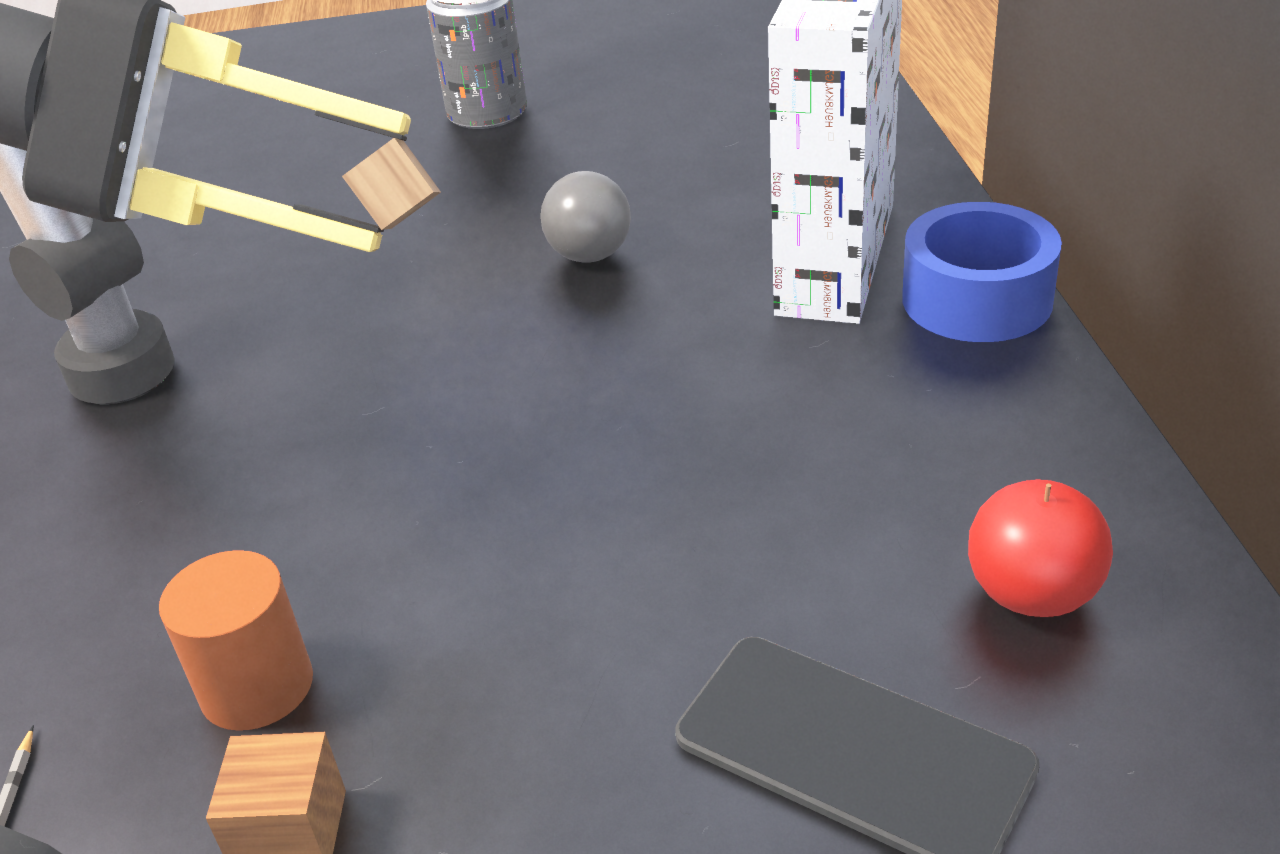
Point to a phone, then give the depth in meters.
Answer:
(859, 752), 0.632 meters

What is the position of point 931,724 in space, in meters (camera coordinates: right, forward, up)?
(0.139, 0.642, -0.142)

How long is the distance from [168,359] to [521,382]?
250 mm

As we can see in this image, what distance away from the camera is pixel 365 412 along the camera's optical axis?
34.80 inches

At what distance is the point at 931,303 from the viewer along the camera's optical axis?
2.924 feet

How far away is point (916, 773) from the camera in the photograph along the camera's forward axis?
0.621 m

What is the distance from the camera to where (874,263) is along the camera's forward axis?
3.151ft

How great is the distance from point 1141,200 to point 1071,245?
0.180 m

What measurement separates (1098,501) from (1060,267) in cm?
78.1

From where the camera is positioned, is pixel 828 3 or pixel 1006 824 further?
pixel 828 3

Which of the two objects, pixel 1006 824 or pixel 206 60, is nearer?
pixel 1006 824

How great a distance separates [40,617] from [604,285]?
1.437ft

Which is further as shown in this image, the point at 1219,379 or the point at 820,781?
the point at 1219,379

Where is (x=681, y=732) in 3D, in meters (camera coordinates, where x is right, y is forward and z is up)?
(0.020, 0.650, -0.148)

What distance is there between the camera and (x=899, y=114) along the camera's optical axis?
1.155 metres

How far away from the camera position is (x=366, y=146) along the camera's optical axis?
1.188 meters

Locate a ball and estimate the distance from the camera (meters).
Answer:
(585, 216), 0.961 meters

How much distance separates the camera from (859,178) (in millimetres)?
848

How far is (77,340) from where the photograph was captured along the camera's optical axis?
2.951 feet
